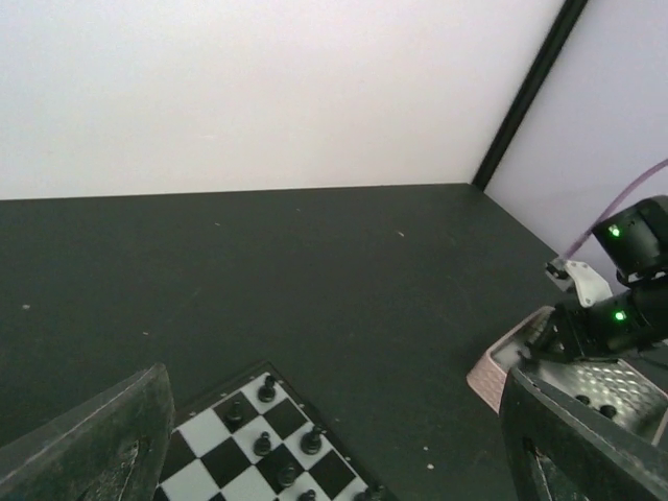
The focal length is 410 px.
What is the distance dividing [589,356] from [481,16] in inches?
22.38

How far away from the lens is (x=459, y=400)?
0.457 meters

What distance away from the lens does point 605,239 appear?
40.0cm

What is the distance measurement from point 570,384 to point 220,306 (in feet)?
1.459

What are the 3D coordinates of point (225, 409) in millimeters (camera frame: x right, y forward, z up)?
(-98, 365, -140)

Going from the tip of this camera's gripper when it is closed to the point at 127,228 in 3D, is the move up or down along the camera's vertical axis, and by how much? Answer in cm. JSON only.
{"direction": "up", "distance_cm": 6.7}

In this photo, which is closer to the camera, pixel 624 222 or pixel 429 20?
pixel 624 222

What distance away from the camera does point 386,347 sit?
490 mm

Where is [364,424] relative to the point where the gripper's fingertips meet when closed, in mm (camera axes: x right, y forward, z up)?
(29, 310, -136)

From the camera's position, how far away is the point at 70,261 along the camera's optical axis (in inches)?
18.58

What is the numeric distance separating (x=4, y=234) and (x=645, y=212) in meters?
0.690

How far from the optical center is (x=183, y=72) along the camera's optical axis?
54.0 cm

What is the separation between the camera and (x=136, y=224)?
0.548m

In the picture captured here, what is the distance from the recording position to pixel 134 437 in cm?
7.9

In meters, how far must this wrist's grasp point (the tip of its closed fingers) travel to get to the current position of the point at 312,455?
0.294

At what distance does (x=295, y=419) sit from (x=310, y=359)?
0.083m

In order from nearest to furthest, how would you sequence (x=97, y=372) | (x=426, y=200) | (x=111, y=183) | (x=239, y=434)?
1. (x=239, y=434)
2. (x=97, y=372)
3. (x=111, y=183)
4. (x=426, y=200)

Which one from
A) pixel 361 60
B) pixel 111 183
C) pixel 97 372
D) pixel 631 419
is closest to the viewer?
pixel 97 372

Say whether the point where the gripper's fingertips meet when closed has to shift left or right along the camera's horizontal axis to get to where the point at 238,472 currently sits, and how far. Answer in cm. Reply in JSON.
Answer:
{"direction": "left", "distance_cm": 7.9}

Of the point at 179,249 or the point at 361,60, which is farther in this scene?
the point at 361,60

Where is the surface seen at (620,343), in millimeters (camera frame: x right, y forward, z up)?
(291, 413, -92)

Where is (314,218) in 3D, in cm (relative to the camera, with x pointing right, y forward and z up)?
(-3.3, 66.0, 5.6)

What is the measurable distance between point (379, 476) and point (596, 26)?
2.661ft

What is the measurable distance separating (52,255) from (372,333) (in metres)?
0.388

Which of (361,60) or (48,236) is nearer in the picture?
(48,236)

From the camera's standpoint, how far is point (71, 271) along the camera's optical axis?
46.0 cm

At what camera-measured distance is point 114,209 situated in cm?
56.2
